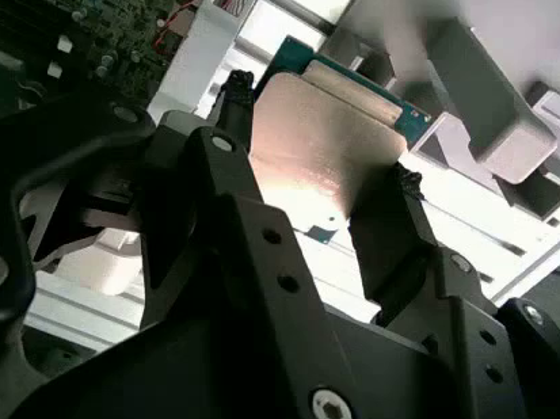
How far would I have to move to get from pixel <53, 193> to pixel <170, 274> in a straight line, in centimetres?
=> Best guess: 2.5 centimetres.
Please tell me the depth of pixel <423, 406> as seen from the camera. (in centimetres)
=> 8.0 centimetres or so.
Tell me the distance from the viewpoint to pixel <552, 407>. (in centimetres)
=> 9.7 centimetres or so.
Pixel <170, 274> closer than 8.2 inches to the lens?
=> Yes.
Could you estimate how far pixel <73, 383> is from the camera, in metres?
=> I'd estimate 0.061 metres.
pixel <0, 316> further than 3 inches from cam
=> No.
